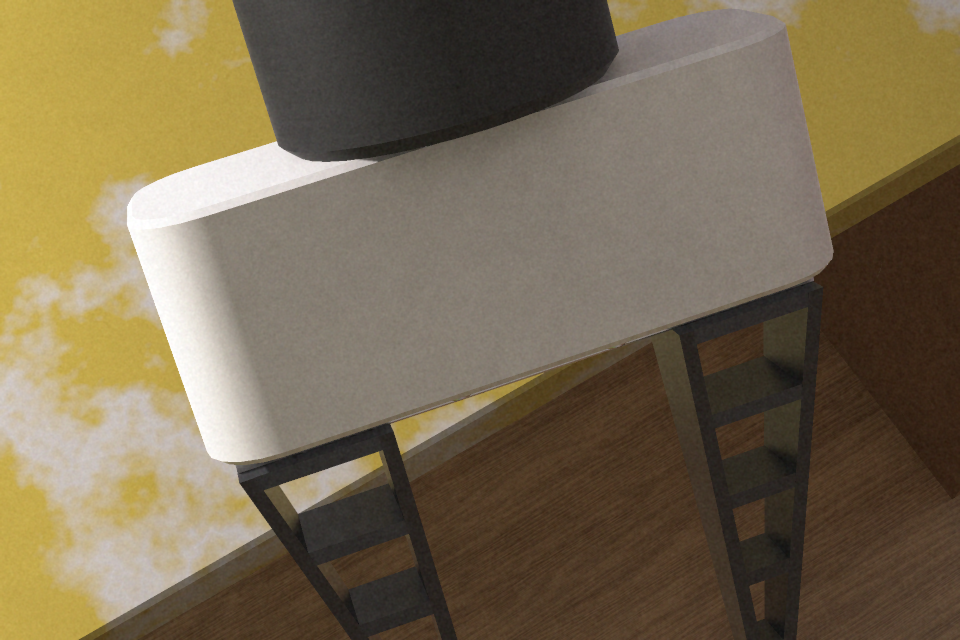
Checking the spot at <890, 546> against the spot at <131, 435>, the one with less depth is the spot at <131, 435>.
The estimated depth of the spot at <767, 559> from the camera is 37 cm.
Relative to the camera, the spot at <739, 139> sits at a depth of 32 cm.
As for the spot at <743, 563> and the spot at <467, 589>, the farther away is the spot at <467, 589>.
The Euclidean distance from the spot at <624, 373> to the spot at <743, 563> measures 122 cm.
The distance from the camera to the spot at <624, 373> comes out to 159 cm.
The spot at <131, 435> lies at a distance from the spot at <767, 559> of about 29 cm.
